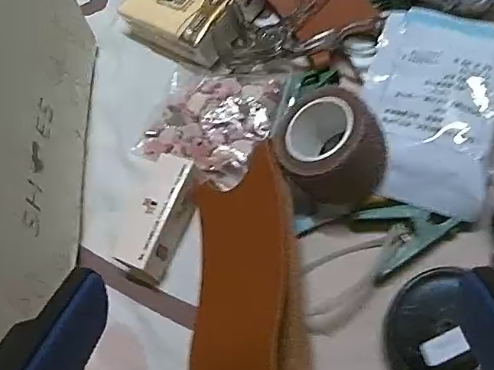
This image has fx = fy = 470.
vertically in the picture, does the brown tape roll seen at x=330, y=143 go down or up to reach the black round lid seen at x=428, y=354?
down

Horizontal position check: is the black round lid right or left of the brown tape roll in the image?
right

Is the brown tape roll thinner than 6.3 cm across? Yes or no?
yes

